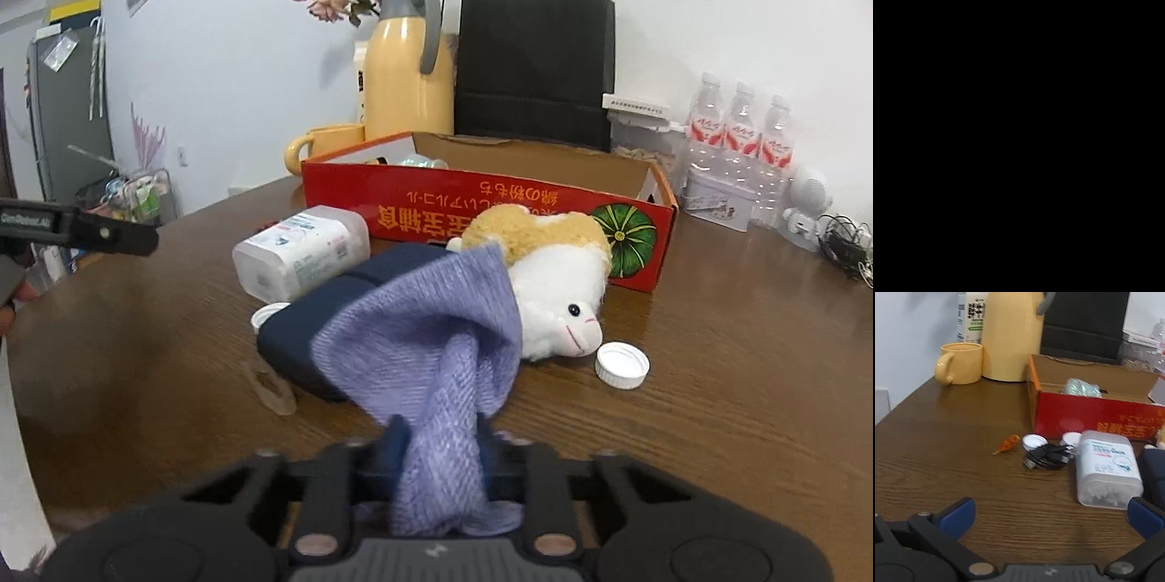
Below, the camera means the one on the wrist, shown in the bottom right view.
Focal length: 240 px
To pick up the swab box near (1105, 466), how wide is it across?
6.6 cm
